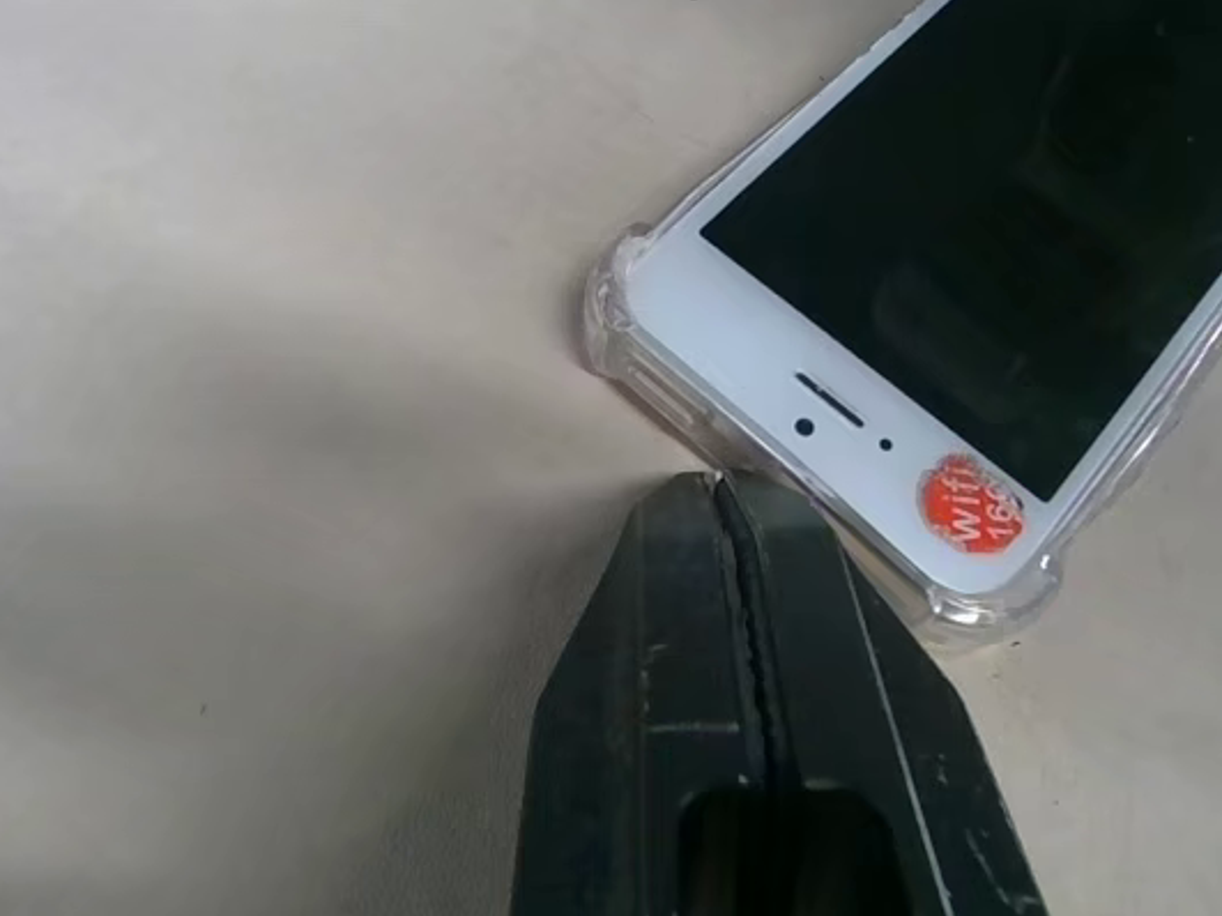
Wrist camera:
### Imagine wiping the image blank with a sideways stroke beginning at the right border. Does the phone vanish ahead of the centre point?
Yes

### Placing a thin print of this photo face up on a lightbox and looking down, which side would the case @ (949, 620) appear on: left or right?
Right

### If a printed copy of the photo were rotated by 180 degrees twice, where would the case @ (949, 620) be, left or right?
Right

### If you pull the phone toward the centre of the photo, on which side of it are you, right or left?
Left

